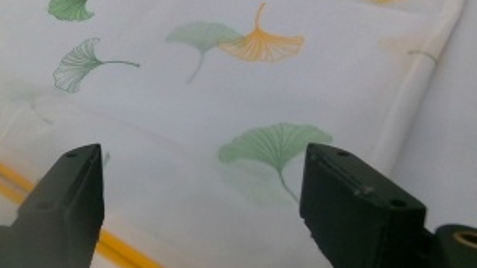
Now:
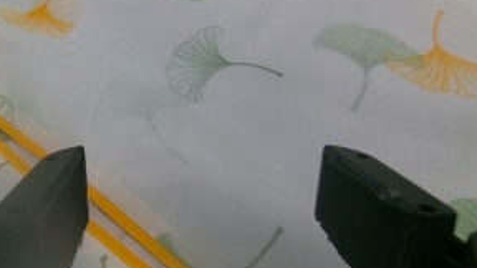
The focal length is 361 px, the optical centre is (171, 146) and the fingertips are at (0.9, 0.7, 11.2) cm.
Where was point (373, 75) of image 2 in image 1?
[207, 55]
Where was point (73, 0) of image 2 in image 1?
out of view
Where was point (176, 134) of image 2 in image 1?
[56, 117]
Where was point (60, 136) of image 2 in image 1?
out of view
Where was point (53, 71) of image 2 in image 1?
out of view
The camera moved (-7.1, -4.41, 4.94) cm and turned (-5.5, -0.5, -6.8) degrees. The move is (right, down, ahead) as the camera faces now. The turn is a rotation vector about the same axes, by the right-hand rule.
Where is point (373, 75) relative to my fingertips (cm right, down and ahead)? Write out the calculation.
Match in image 1: (207, 55)
Lens distortion: small
With the camera's turn undone = (207, 55) rotated by (5.5, 0.5, 6.8) degrees = (224, 22)
Shift in x = 224 − 373 = -149 px
Pixels from centre = 224 − 171 = 53 px
Depth = (focal length × move right − pixels from centre × move ahead) / shift = (361 × (-7.1) − 53 × 4.94) / (-149) = (-2563.1 − 261.82) / (-149) = -2824.92 / (-149) = 19.0 cm
Right of the camera = (x − centre x) × depth / focal length = (373 − 171) × 19.0 / 361 = 10.6 cm
Down from the camera = (y − centre y) × depth / focal length = (75 − 146) × 19.0 / 361 = -3.7 cm
Offset = (right, down, depth) − fingertips = (10.6, -3.7, 19.0) − (0.9, 0.7, 11.2) = (9.7, -4.4, 7.8) cm
Between the fingers? no
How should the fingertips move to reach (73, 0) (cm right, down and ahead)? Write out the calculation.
Match in image 1: out of view, so can't triangulate
Depth ≈ 24.4 cm
Right of the camera = (x − centre x) × depth / focal length = (73 − 171) × 24.4 / 361 = -6.6 cm
Down from the camera = (y − centre y) × depth / focal length = (0 − 146) × 24.4 / 361 = -9.9 cm
Offset = (right, down, depth) − fingertips = (-6.6, -9.9, 24.4) − (0.9, 0.7, 11.2) = (-7.5, -10.6, 13.2) cm
Between the fingers? no
